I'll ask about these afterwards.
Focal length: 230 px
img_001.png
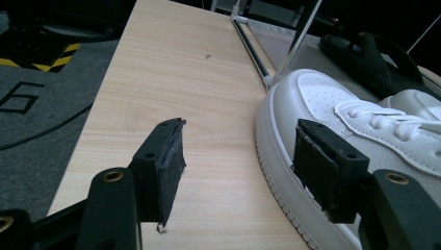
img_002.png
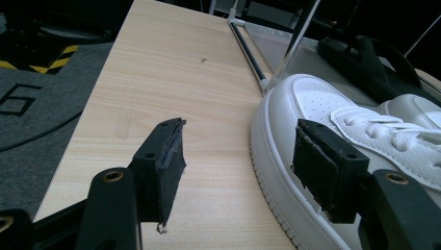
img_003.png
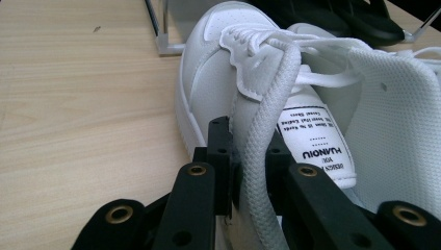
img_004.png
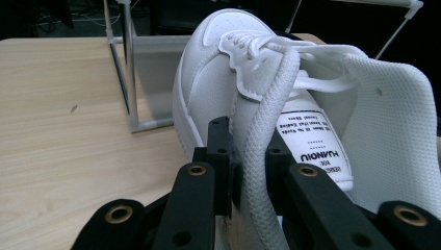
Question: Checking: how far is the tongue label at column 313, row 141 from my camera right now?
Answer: 11.5 cm.

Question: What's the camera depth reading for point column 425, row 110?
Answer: 8.5 cm.

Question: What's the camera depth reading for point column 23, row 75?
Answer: 35.3 cm.

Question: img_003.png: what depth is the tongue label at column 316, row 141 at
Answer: 11.2 cm.

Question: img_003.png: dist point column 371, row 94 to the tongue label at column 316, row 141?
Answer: 3.3 cm.

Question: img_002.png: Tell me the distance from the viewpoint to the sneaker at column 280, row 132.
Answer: 16.8 cm.

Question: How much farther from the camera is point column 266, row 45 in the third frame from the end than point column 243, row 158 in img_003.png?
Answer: 32.4 cm.

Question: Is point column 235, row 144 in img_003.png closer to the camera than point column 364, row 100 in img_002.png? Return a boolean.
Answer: True

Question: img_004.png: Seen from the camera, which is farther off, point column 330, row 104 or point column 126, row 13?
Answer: Point column 126, row 13.

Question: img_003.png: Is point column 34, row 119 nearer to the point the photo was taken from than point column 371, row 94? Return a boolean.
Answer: False

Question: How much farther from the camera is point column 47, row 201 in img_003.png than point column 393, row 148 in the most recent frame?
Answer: 6.3 cm.

